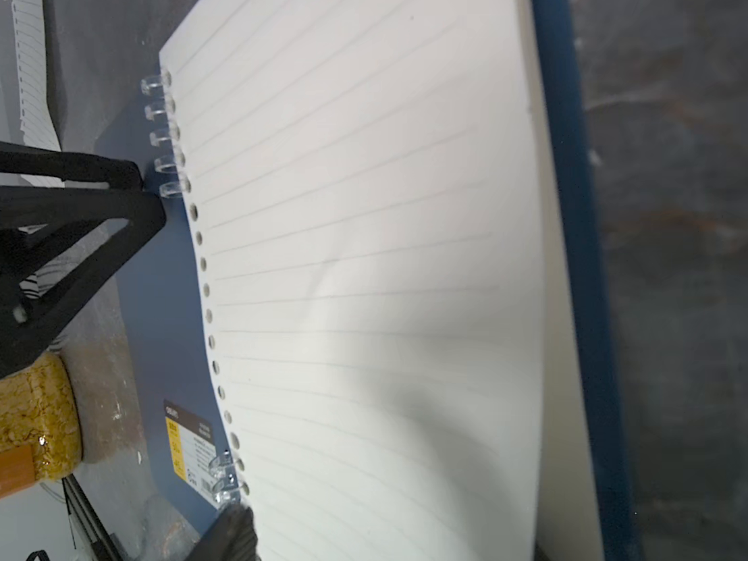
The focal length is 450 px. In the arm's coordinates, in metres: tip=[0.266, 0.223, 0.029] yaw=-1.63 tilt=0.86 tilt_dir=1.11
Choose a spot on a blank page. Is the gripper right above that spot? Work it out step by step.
Blank page: at (347, 62)
Spot straight below the gripper: (428, 486)
Offset right in the image ≈ -0.020 m
Offset up in the image ≈ 0.091 m
Image right, in the arm's axes = (cos(yaw), sin(yaw)) = (cos(-1.63), sin(-1.63)) = (-0.059, -0.998)
Image up, in the arm's axes = (-sin(yaw), cos(yaw)) = (0.998, -0.059)
Move = offset right · image right + offset up · image up = -0.020 · (-0.059, -0.998) + 0.091 · (0.998, -0.059) = (0.092, 0.015) m
New position = tip + move = (0.266, 0.223) + (0.092, 0.015) = (0.358, 0.238) m
Length of the move = √(0.092² + 0.015²) = 0.093 m
Lined up (within 0.02 m)? 0.093 ≥ 0.02, so no
